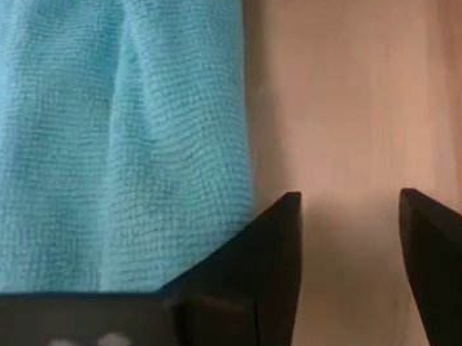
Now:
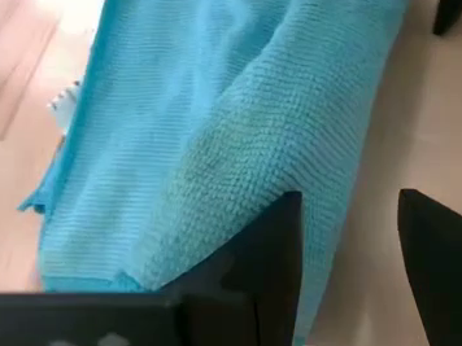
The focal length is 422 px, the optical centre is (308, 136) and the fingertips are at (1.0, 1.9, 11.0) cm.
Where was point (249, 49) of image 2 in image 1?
[52, 10]
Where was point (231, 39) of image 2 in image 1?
out of view
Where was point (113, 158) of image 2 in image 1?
out of view
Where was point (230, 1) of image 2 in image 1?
out of view
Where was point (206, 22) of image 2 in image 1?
out of view
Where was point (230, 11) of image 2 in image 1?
out of view
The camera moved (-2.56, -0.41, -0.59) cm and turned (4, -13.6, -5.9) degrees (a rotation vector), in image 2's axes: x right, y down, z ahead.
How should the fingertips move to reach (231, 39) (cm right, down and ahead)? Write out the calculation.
Match in image 1: out of view, so can't triangulate
Depth by eye ≈ 15.7 cm
Right of the camera = (x - centre x) * depth / focal length = (231 - 308) * 15.7 / 422 = -2.9 cm
Down from the camera = (y - centre y) * depth / focal length = (39 - 136) * 15.7 / 422 = -3.6 cm
From the fingertips = (right, down, depth) - fingertips = (-2.9, -3.6, 15.7) - (1.0, 1.9, 11.0) = (-3.9, -5.5, 4.7) cm
Between the fingers? no
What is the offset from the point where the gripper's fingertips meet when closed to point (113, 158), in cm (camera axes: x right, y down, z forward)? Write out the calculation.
Match in image 1: out of view, so can't triangulate
Depth by eye ≈ 16.8 cm
Right of the camera = (x - centre x) * depth / focal length = (113 - 308) * 16.8 / 422 = -7.8 cm
Down from the camera = (y - centre y) * depth / focal length = (158 - 136) * 16.8 / 422 = 0.9 cm
From the fingertips = (right, down, depth) - fingertips = (-7.8, 0.9, 16.8) - (1.0, 1.9, 11.0) = (-8.8, -1.0, 5.8) cm
Between the fingers? no
